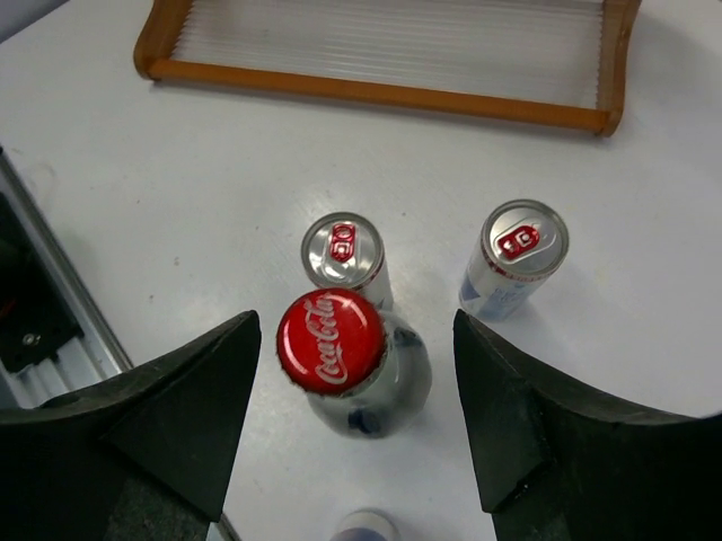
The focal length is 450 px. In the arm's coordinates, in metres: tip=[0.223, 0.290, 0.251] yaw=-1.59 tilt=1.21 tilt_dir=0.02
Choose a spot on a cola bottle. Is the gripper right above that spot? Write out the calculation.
Cola bottle: at (357, 357)
Where the gripper would land: (354, 323)
Error right in the image: about 0.006 m
Error up in the image: about -0.017 m
Image right, in the arm's axes = (cos(yaw), sin(yaw)) = (cos(-1.59), sin(-1.59)) = (-0.019, -1.000)
Image up, in the arm's axes = (-sin(yaw), cos(yaw)) = (1.000, -0.019)
Move = error right * image right + error up * image up = 0.006 * (-0.019, -1.000) + (-0.017) * (1.000, -0.019) = (-0.017, -0.006) m
Goal = tip + move = (0.223, 0.290) + (-0.017, -0.006) = (0.206, 0.284) m
Length of the move = sqrt((-0.017)^2 + (-0.006)^2) = 0.018 m
Lined up (within 0.02 m)? 0.018 < 0.02, so yes
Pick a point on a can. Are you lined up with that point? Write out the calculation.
Can: at (522, 245)
Where the gripper would land: (354, 323)
Error right in the image: about 0.086 m
Error up in the image: about 0.070 m
Image right, in the arm's axes = (cos(yaw), sin(yaw)) = (cos(-1.59), sin(-1.59)) = (-0.019, -1.000)
Image up, in the arm's axes = (-sin(yaw), cos(yaw)) = (1.000, -0.019)
Move = error right * image right + error up * image up = 0.086 * (-0.019, -1.000) + 0.070 * (1.000, -0.019) = (0.068, -0.087) m
Goal = tip + move = (0.223, 0.290) + (0.068, -0.087) = (0.291, 0.203) m
Length of the move = sqrt(0.068^2 + (-0.087)^2) = 0.110 m
Lined up (within 0.02 m)? 0.110 >= 0.02, so no
